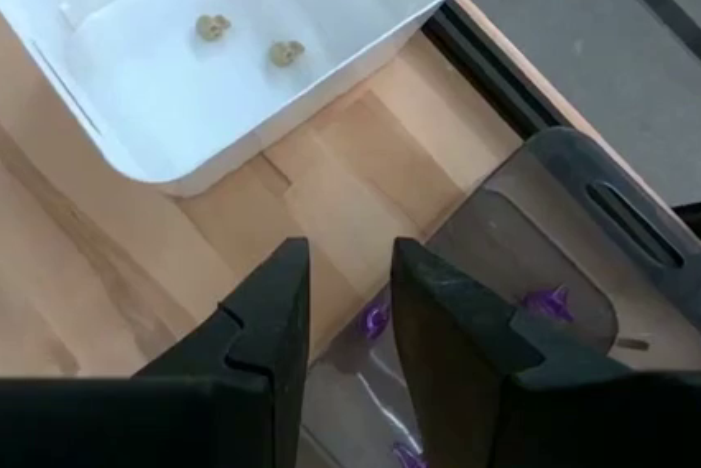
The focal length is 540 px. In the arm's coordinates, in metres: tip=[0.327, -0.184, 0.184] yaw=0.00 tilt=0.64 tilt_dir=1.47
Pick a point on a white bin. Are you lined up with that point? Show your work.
White bin: at (180, 101)
Going straight down, the gripper lands at: (306, 306)
Error right in the image ≈ -0.074 m
Error up in the image ≈ 0.111 m
Image right, in the arm's axes = (cos(yaw), sin(yaw)) = (cos(0.00), sin(0.00)) = (1.000, 0.000)
Image up, in the arm's axes = (-sin(yaw), cos(yaw)) = (0.000, 1.000)
Move = error right × image right + error up × image up = -0.074 × (1.000, 0.000) + 0.111 × (0.000, 1.000) = (-0.074, 0.111) m
Target = tip + move = (0.327, -0.184) + (-0.074, 0.111) = (0.253, -0.073) m
Distance to move = √((-0.074)² + 0.111²) = 0.133 m
Lined up (within 0.02 m)? 0.133 ≥ 0.02, so no
